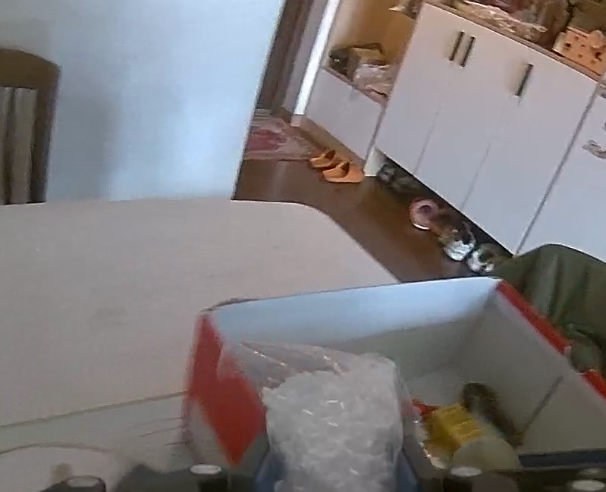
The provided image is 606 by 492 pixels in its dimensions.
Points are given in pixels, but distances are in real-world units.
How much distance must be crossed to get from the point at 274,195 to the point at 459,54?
1008 mm

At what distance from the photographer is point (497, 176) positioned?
2175mm

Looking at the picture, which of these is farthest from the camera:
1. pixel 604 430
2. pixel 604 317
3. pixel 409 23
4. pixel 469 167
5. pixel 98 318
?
pixel 409 23

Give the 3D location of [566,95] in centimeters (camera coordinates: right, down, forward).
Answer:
(95.7, -58.3, 188.2)

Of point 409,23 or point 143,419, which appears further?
point 409,23

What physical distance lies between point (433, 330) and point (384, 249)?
184.4 centimetres

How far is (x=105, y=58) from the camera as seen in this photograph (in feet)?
3.791

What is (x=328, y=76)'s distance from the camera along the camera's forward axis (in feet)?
9.921

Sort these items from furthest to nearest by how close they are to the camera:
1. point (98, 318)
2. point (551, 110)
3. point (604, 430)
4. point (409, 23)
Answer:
point (409, 23) > point (551, 110) > point (98, 318) > point (604, 430)

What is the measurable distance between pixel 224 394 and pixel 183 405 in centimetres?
10.7

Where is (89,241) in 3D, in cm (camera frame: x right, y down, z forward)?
(-21.4, -0.8, 54.2)

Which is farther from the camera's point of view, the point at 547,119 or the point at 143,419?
the point at 547,119

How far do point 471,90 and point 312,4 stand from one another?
1.188 m

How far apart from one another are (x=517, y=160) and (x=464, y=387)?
181.1 centimetres

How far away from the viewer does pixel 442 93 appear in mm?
2374

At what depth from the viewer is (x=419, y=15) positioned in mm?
2449

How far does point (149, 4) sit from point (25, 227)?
794 mm

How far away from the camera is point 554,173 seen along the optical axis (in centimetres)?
195.4

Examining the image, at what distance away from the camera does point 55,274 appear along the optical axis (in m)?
0.484

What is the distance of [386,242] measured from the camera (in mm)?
2355

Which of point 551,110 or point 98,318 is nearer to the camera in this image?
point 98,318

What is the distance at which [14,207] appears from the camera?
553 millimetres

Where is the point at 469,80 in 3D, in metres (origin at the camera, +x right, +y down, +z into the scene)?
(0.683, -0.710, 2.246)
